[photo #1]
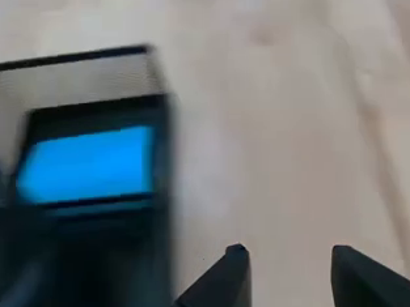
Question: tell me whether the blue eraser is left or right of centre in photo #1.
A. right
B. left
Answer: B

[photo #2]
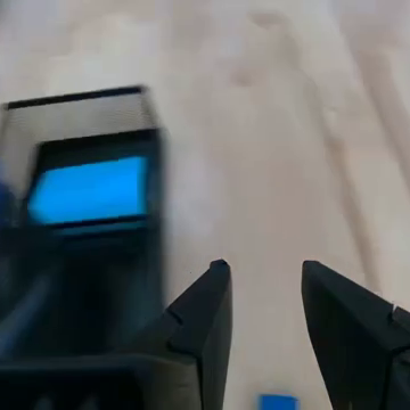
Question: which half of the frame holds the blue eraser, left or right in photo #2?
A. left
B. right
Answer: A

